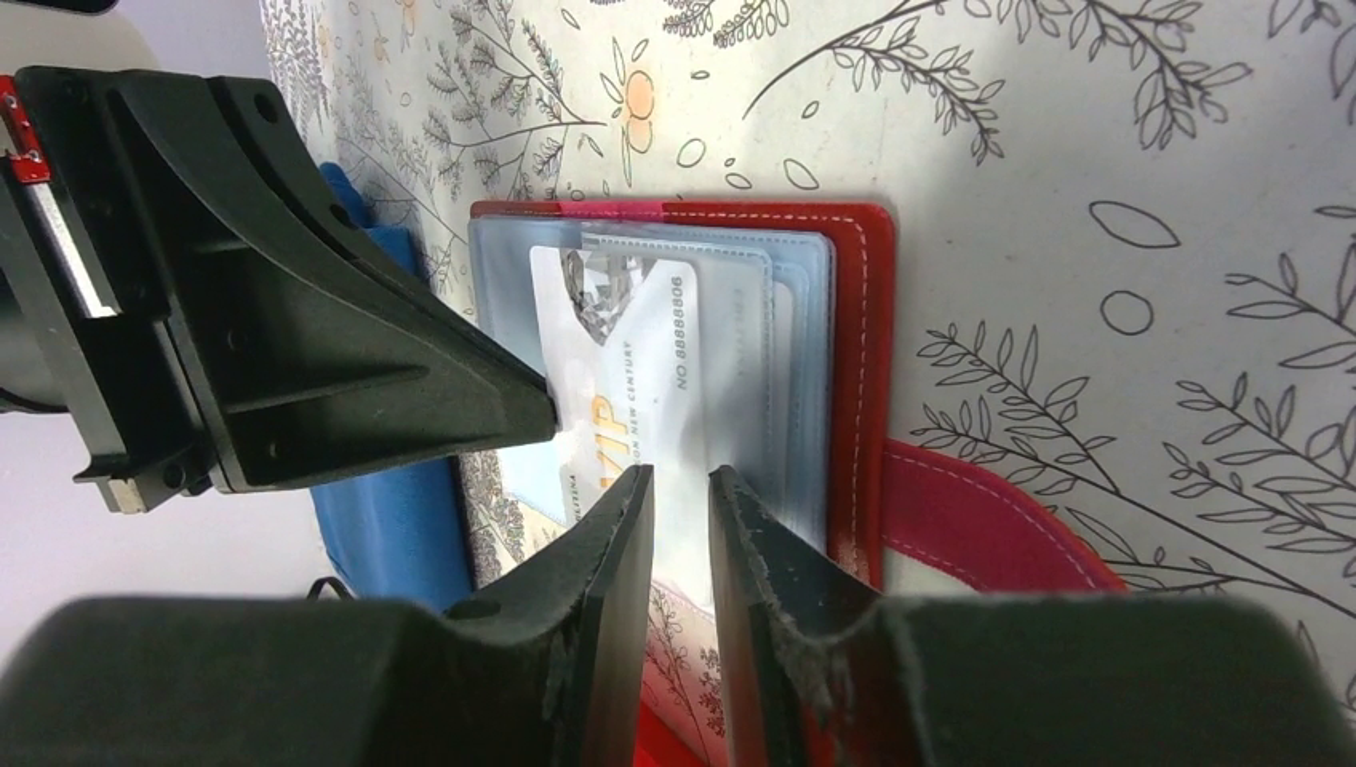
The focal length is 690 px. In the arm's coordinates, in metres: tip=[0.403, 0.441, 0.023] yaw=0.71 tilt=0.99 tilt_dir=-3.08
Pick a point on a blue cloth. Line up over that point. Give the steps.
Blue cloth: pixel (387, 512)
Going straight down, the gripper lands at: (737, 454)
Error right in the image ~ -0.195 m
Error up in the image ~ -0.089 m
Image right, in the arm's axes = (cos(yaw), sin(yaw)) = (cos(0.71), sin(0.71)) = (0.758, 0.652)
Image up, in the arm's axes = (-sin(yaw), cos(yaw)) = (-0.652, 0.758)
Move = error right * image right + error up * image up = -0.195 * (0.758, 0.652) + (-0.089) * (-0.652, 0.758) = (-0.090, -0.195) m
New position = tip + move = (0.403, 0.441) + (-0.090, -0.195) = (0.313, 0.246) m
Length of the move = sqrt((-0.090)**2 + (-0.195)**2) = 0.215 m
Lined up to begin with (within 0.02 m)? 0.215 >= 0.02, so no
